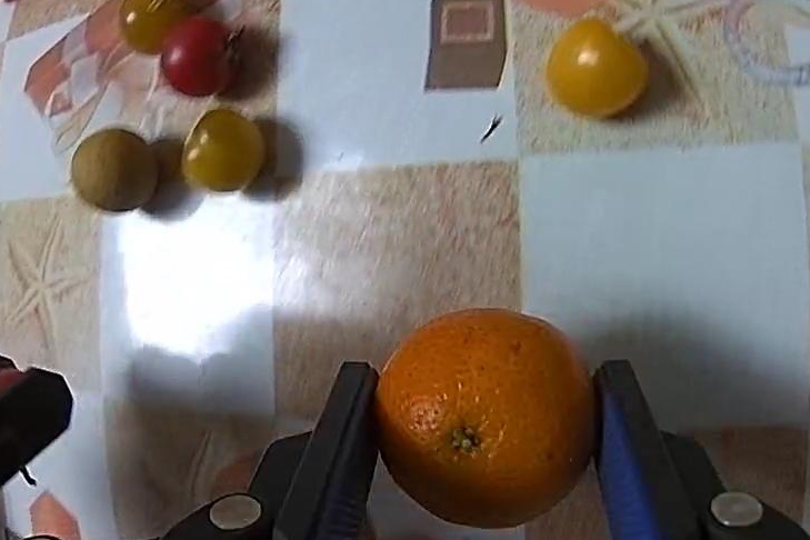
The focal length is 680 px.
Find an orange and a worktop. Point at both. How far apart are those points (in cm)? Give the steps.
Orange: pixel (486, 413), depth ≈ 9.8 cm
Worktop: pixel (722, 230), depth ≈ 14.7 cm
Gap in the image plane ≈ 5.9 cm
Depth gap = 14.7 - 9.8 = 4.9 cm
Distance = √(gap in the image plane² + depth gap²) = √(5.9² + 4.9²) = 7.7 cm
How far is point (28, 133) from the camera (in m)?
0.206
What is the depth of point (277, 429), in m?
0.169
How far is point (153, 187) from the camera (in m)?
0.181
